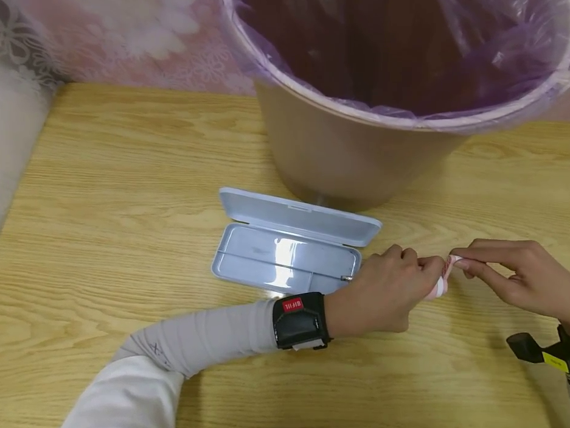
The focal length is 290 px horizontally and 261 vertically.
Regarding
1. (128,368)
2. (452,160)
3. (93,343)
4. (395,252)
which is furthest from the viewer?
(452,160)

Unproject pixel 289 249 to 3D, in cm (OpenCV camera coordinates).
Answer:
(0.7, 5.7, 42.2)

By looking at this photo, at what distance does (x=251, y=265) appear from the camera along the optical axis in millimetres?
421

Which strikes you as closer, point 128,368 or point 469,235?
point 128,368

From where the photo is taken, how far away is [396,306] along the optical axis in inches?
11.81

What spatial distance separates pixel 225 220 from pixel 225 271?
3.27 inches

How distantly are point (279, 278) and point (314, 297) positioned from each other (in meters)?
0.114

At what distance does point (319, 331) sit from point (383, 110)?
0.230 metres

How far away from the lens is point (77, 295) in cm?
42.1

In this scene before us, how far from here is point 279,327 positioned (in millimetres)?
298

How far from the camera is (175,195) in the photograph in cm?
46.4

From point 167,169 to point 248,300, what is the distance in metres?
0.257

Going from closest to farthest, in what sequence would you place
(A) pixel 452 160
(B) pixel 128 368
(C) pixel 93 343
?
(B) pixel 128 368
(C) pixel 93 343
(A) pixel 452 160

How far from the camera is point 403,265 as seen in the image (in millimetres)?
318

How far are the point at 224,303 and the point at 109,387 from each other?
15.7 centimetres

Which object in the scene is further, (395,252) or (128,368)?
(395,252)

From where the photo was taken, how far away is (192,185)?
1.534ft

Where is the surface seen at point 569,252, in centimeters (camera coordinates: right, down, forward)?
(43.9, 6.6, 41.6)

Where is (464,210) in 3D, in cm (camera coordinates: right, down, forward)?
(28.7, -0.6, 44.5)

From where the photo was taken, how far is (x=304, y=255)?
0.419 metres

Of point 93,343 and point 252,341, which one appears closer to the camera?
point 252,341

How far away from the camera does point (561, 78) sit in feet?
0.576

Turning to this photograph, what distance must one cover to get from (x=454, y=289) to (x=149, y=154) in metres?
0.520
